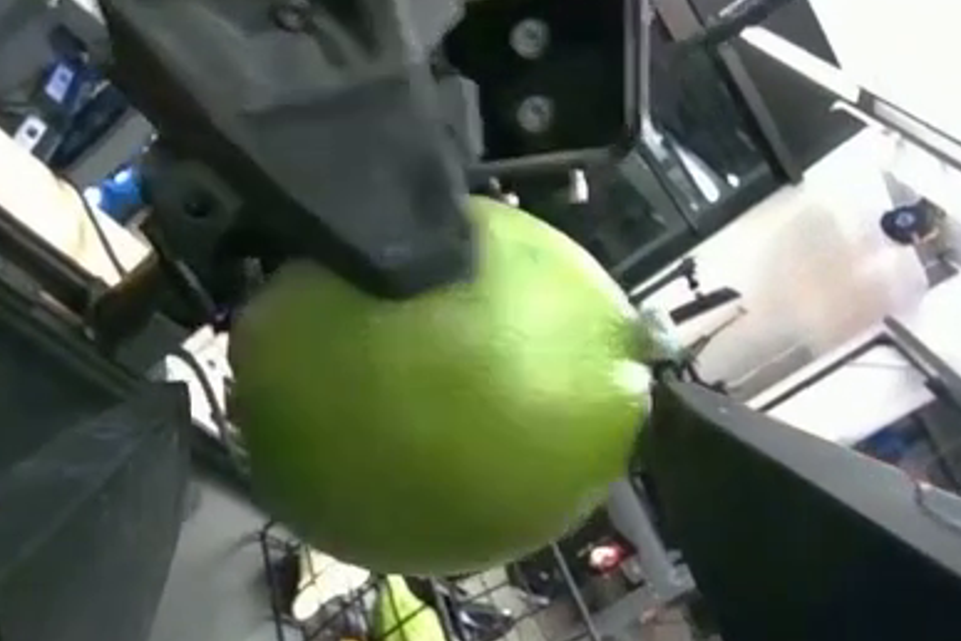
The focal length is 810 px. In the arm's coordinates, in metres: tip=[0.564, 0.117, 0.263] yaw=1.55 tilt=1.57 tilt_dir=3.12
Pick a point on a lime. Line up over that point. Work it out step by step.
Lime: at (430, 418)
Spot straight below the gripper: (445, 423)
Error right in the picture ≈ -0.003 m
Error up in the picture ≈ -0.004 m
Picture right, in the arm's axes = (cos(yaw), sin(yaw)) = (cos(1.55), sin(1.55)) = (0.021, 1.000)
Picture up, in the arm's axes = (-sin(yaw), cos(yaw)) = (-1.000, 0.021)
Move = error right · picture right + error up · picture up = -0.003 · (0.021, 1.000) + (-0.004) · (-1.000, 0.021) = (0.004, -0.003) m
New position = tip + move = (0.564, 0.117) + (0.004, -0.003) = (0.568, 0.114) m
Distance to move = √(0.004² + (-0.003)²) = 0.005 m
Already lined up (within 0.02 m)? 0.005 < 0.02, so yes
